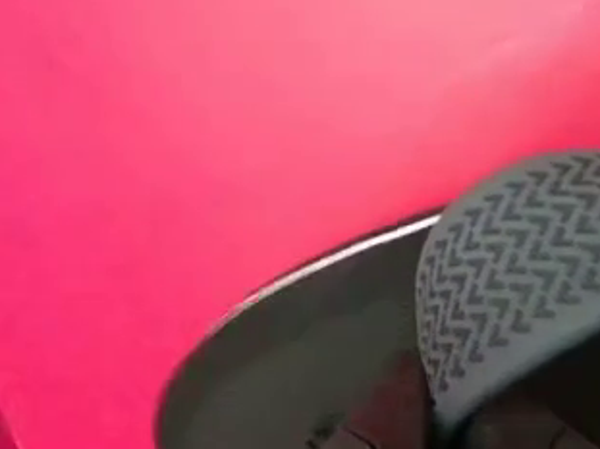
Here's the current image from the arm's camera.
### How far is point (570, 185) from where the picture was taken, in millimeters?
97 millimeters

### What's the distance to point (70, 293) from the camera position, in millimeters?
219 millimeters

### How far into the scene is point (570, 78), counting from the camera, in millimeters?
146 millimeters

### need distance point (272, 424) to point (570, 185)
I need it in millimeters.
113 millimeters

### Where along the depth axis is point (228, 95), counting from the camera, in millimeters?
183 millimeters

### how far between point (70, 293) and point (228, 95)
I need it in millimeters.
90 millimeters

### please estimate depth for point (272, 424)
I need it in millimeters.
175 millimeters

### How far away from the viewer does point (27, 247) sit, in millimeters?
222 millimeters

